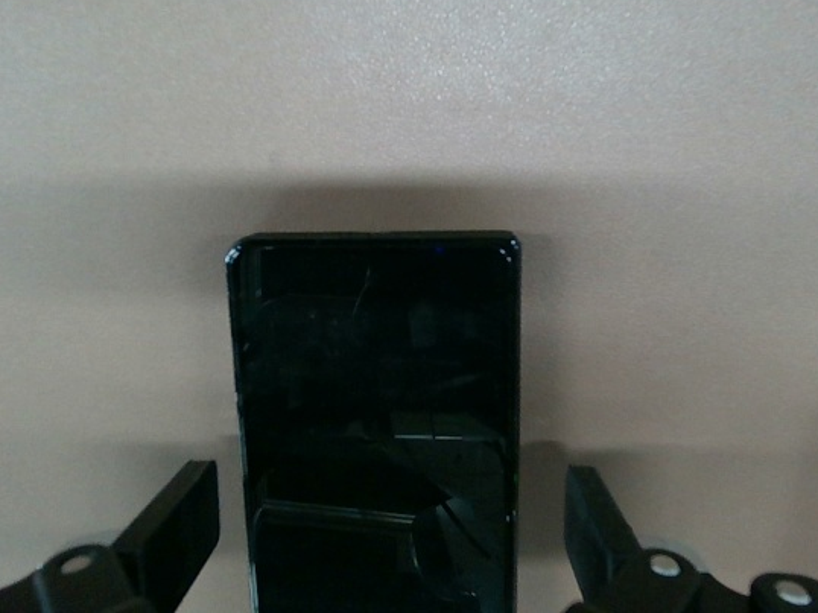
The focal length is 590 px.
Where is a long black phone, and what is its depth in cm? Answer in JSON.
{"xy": [374, 417], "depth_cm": 14.5}
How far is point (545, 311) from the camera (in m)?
0.152
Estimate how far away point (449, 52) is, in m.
0.140
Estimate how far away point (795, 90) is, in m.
0.139
